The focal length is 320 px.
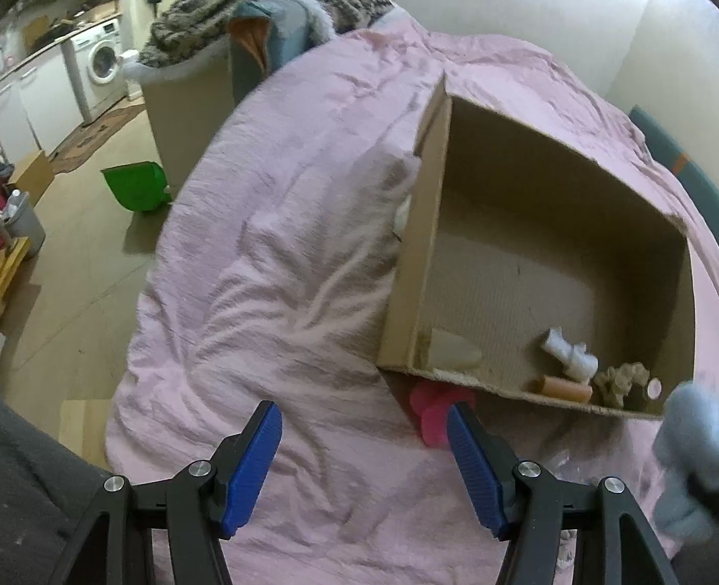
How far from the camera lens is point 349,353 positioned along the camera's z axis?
0.22 meters

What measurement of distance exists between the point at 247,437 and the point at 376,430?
12.4cm

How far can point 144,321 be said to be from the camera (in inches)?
9.08

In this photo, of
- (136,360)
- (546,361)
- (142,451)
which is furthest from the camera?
(546,361)

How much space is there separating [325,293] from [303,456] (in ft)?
0.43

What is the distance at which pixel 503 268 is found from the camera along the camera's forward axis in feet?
0.86

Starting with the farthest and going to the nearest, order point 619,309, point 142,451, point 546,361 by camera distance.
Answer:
point 619,309, point 546,361, point 142,451

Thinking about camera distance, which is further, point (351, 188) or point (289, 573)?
point (351, 188)

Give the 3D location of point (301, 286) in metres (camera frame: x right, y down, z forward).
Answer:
(-0.049, -0.005, 0.262)

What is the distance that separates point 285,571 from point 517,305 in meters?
0.28

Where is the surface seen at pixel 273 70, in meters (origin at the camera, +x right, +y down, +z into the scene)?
(-0.127, -0.335, 0.375)

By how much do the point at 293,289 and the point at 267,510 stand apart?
172 mm

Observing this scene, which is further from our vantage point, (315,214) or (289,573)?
(315,214)

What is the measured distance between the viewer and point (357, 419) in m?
0.20

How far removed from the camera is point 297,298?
25.7 centimetres

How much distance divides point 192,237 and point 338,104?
0.29 m

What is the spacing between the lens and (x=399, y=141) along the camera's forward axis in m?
0.39

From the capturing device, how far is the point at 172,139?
0.67 m

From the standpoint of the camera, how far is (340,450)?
180 mm

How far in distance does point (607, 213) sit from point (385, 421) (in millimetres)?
272

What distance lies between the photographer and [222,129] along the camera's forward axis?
0.32 meters

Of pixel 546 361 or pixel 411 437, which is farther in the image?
pixel 546 361

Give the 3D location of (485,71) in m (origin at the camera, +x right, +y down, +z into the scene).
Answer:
(0.464, -0.851, 0.907)
